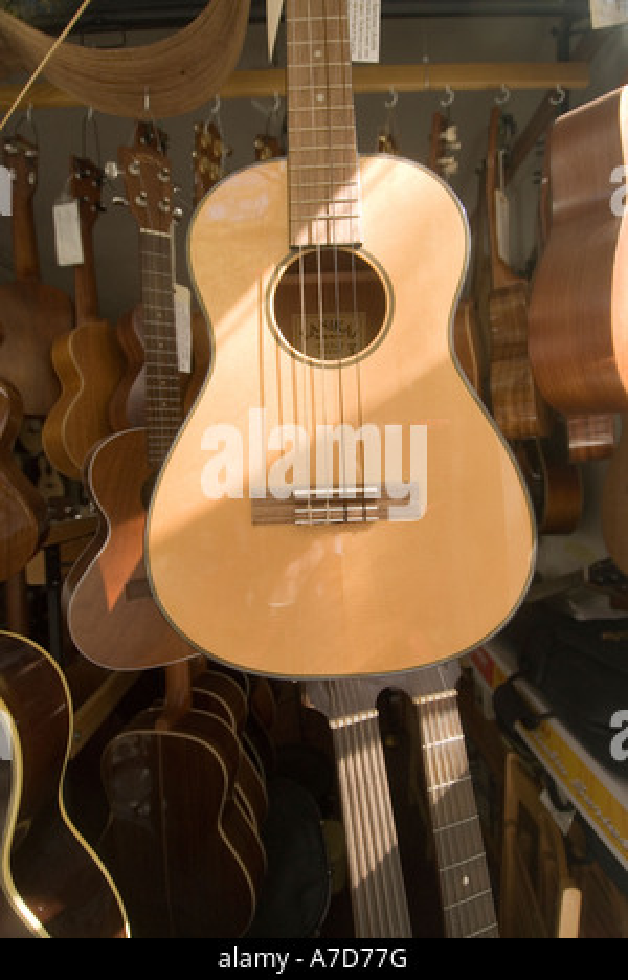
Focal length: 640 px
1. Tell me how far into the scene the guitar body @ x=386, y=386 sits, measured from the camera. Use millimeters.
489mm
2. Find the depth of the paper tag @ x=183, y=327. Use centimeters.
70.3cm
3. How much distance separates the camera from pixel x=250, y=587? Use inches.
18.6in
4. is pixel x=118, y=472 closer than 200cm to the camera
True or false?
true
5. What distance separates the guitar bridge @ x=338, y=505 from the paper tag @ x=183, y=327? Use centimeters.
33.5cm
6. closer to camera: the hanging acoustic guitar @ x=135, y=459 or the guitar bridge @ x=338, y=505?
the guitar bridge
